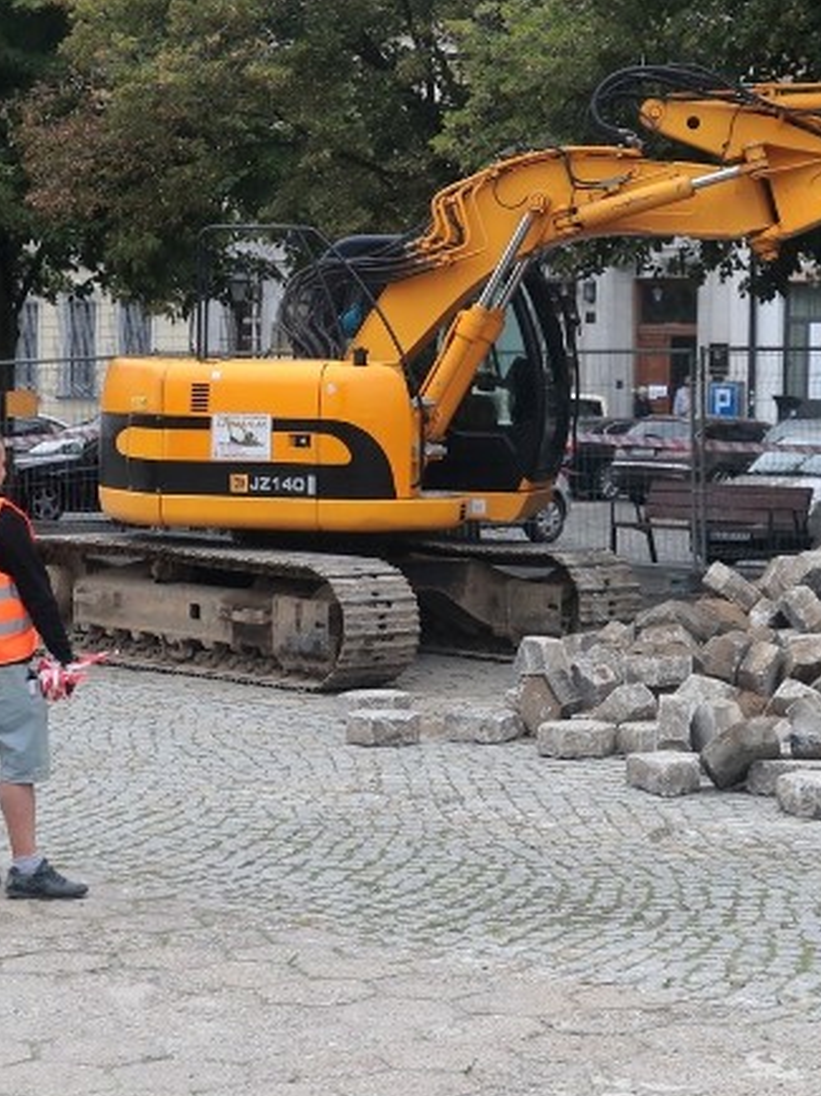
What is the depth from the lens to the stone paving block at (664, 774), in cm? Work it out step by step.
Edge pixels: (625, 774), (703, 774)
Real size across the line of sight ≈ 35.8 cm
Size in the image = 703 - 625 = 78 px
Focal length ≈ 2200 px
Depth = focal length * real size / size in the image = 2200 * 35.8 / 78 = 1009.7 cm
